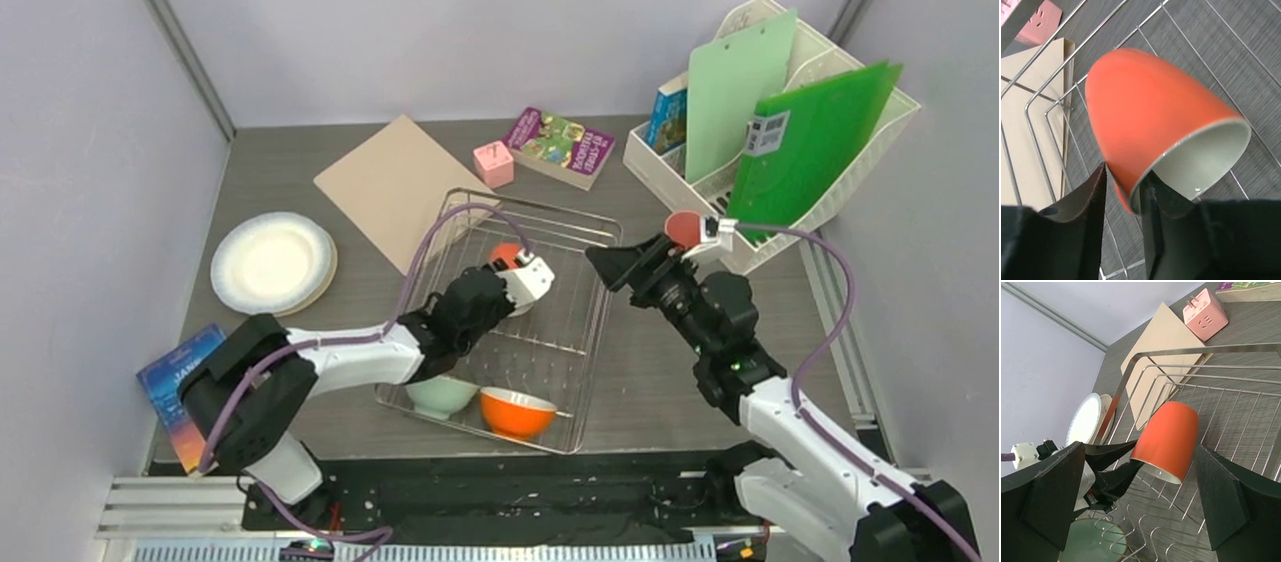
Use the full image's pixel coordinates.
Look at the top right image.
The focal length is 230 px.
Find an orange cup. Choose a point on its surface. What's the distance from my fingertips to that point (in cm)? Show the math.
Where the fingertips would meet: pixel (1125, 169), depth ≈ 14.9 cm
Orange cup: pixel (1159, 111), depth ≈ 11.1 cm
Ahead = object depth − fingertip depth = 11.1 − 14.9 = -3.8 cm
Right of the fingertips ≈ 1.7 cm
Down from the fingertips ≈ -3.2 cm
Straight-line distance = √(ahead² + right² + down²) = √((-3.8)² + 1.7² + (-3.2)²) = 5.3 cm
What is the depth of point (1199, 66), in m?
0.21
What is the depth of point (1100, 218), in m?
0.10
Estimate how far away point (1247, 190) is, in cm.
18.2
